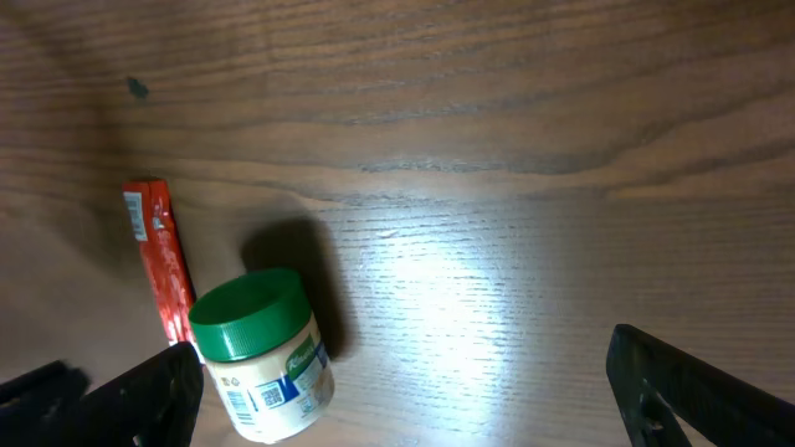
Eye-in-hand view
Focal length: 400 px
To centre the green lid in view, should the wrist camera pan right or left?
left
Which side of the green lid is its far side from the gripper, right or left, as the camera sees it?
left
